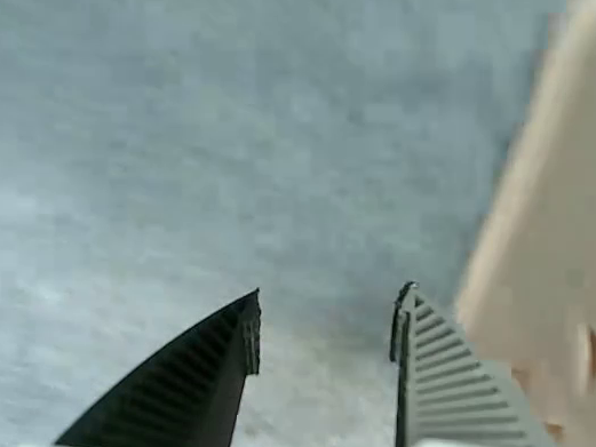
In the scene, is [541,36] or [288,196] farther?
[288,196]

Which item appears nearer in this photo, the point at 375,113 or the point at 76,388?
the point at 375,113

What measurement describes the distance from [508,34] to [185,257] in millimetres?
92

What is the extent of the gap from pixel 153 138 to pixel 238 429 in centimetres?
11.5

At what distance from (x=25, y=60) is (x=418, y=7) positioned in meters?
0.08

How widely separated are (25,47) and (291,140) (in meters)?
0.06

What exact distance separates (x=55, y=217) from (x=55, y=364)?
61 millimetres

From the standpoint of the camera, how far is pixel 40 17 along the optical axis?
101mm

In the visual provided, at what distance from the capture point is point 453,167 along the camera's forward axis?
0.404ft

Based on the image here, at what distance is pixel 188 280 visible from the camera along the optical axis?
0.14 meters

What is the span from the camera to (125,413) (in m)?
0.09

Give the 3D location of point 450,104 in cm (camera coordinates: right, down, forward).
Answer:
(3.3, -2.6, 11.3)

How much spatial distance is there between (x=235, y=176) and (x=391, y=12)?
50mm

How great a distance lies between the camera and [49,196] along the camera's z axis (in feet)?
0.42

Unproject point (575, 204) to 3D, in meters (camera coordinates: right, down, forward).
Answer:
(0.057, -0.004, 0.109)

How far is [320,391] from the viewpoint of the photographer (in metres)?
0.17

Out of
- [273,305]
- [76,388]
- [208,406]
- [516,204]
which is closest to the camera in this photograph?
[208,406]

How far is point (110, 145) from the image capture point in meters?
0.12

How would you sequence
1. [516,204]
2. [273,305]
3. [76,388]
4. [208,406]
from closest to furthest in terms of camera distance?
[208,406] < [516,204] < [273,305] < [76,388]

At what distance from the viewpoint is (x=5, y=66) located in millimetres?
107

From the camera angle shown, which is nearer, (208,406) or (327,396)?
(208,406)

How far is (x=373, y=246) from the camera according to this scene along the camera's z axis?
0.450 feet

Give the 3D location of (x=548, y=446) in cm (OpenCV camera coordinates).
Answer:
(3.9, 3.5, 8.3)
